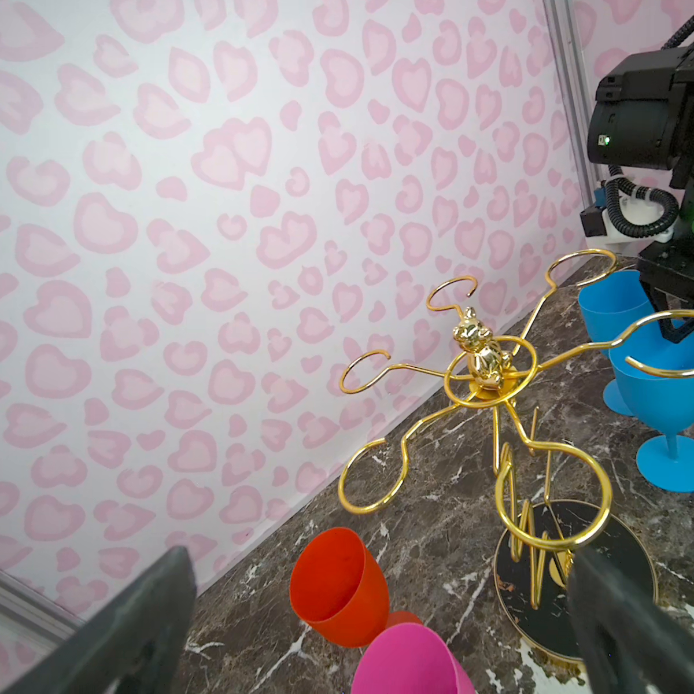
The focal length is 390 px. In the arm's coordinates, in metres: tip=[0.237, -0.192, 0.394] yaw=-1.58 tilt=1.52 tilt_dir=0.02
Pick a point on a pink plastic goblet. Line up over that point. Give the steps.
Pink plastic goblet: at (407, 660)
Spot straight below the gripper: below the image
Gap right in the image ≈ -0.094 m
Gap up in the image ≈ 0.097 m
Image right, in the arm's axes = (cos(yaw), sin(yaw)) = (cos(-1.58), sin(-1.58)) = (-0.009, -1.000)
Image up, in the arm's axes = (-sin(yaw), cos(yaw)) = (1.000, -0.009)
Move = gap right · image right + gap up · image up = -0.094 · (-0.009, -1.000) + 0.097 · (1.000, -0.009) = (0.098, 0.093) m
Target = tip + move = (0.237, -0.192) + (0.098, 0.093) = (0.335, -0.099) m
Distance to move = √(0.098² + 0.093²) = 0.135 m
Lined up to begin with (within 0.02 m)? 0.135 ≥ 0.02, so no
